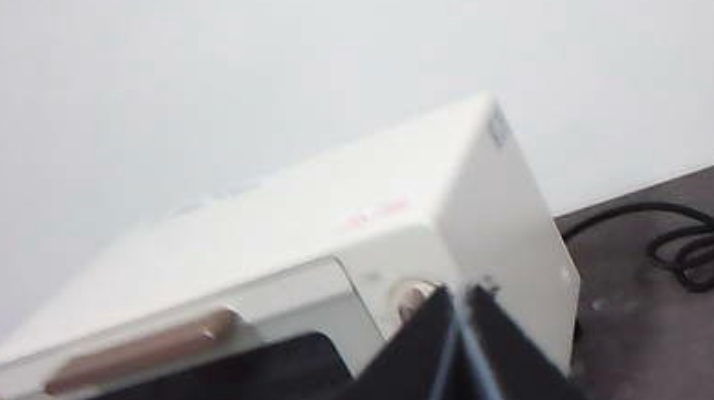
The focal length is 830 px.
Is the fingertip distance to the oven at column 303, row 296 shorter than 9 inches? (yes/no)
no

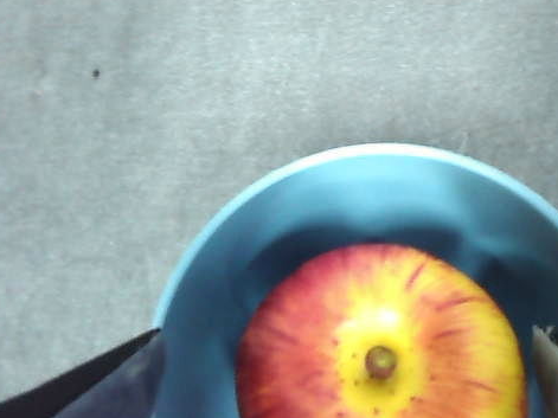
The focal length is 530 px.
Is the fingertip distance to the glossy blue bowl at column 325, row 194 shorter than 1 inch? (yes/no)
no

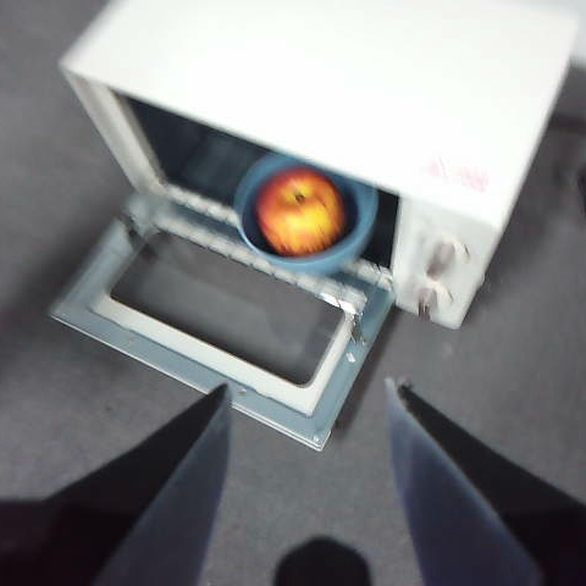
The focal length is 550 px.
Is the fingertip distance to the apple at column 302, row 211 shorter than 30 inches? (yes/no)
yes

